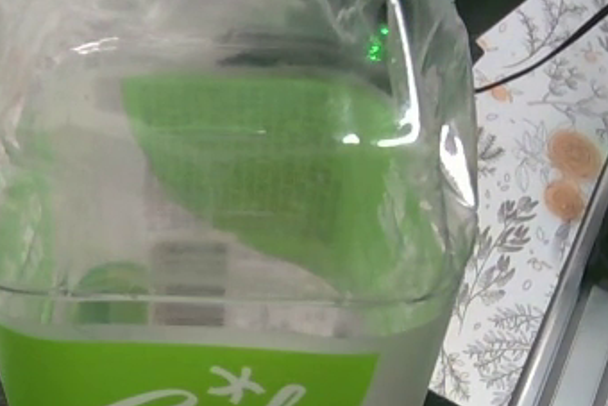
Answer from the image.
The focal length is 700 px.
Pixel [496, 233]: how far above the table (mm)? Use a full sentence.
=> Relative to the table, the height of pixel [496, 233] is 0 mm.
